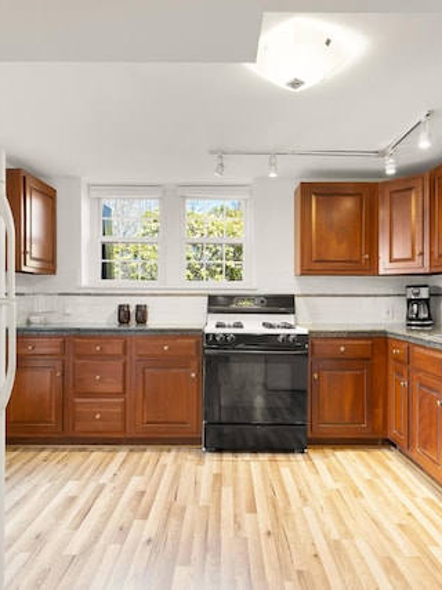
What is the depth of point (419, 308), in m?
3.566
